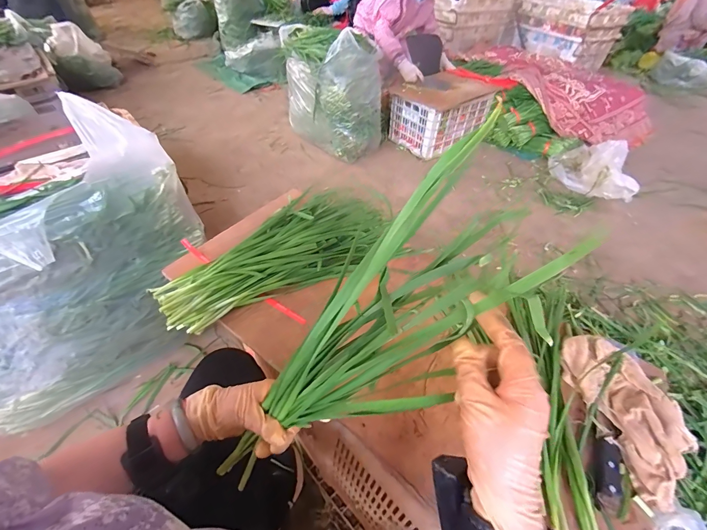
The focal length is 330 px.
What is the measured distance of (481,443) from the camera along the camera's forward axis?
0.790 feet

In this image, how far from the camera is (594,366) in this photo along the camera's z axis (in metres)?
0.535

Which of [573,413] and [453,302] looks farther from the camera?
[573,413]

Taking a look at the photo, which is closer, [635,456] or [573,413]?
[635,456]

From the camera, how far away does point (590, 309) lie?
3.620 feet

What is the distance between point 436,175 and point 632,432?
1.598 ft

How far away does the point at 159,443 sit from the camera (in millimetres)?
382

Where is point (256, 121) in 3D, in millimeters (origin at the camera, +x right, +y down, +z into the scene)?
(-626, -933, 2139)

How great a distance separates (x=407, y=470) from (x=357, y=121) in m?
1.542

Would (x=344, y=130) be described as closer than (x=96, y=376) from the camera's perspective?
No

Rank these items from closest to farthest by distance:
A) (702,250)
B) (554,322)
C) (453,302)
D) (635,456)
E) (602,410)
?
1. (453,302)
2. (635,456)
3. (602,410)
4. (554,322)
5. (702,250)

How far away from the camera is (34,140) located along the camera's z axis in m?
1.077

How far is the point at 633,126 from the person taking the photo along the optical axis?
6.951ft

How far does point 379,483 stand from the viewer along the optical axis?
0.485m

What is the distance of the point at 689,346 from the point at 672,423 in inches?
34.05

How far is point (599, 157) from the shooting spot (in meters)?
1.627

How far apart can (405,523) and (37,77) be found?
7.794 feet

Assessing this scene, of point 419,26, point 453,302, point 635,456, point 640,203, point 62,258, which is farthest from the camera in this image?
point 419,26

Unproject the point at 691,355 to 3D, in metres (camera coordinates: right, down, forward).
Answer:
(1.058, 0.283, 1.032)

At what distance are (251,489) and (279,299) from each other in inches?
15.98

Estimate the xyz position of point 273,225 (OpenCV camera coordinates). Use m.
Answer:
(-0.178, -0.088, 0.736)

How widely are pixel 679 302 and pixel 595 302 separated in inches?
12.86

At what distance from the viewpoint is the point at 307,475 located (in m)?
0.765
